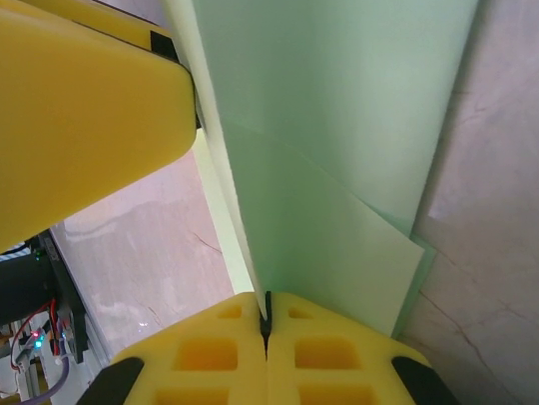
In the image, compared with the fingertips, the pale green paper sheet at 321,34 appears higher.
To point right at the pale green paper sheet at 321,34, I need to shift 0.010 m right and 0.062 m up.
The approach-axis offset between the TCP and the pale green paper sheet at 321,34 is 0.009 m.
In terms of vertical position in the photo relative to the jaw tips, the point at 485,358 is further down.
